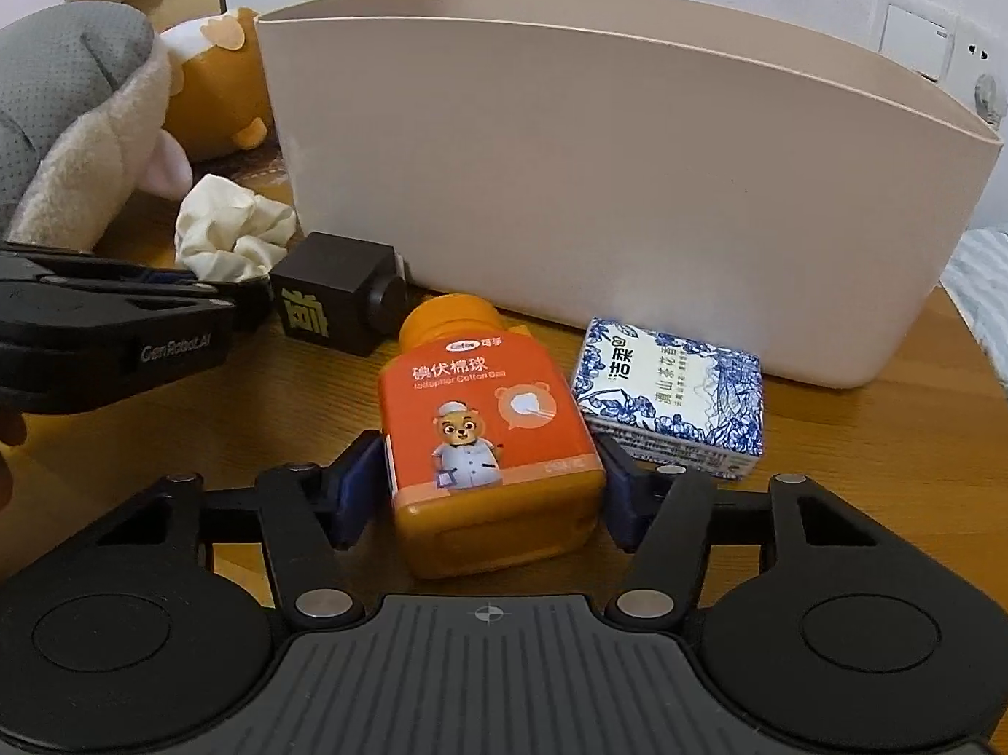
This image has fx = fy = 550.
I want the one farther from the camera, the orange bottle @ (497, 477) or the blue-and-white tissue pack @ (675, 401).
the blue-and-white tissue pack
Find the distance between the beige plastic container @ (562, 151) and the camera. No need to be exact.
16 centimeters
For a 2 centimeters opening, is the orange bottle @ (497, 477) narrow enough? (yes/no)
no
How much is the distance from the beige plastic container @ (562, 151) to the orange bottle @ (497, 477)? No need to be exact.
10 centimeters
